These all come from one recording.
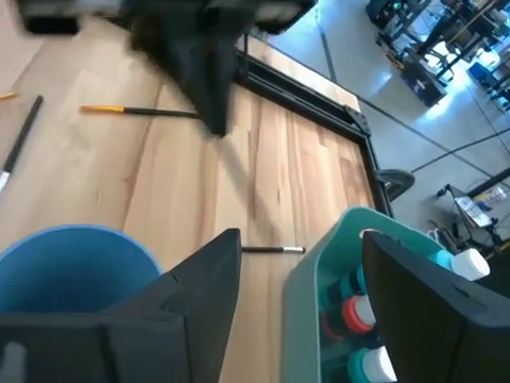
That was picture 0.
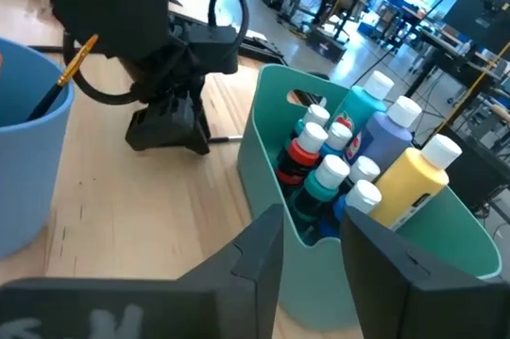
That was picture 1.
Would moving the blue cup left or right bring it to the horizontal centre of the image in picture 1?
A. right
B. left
A. right
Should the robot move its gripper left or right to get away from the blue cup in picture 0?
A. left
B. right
B. right
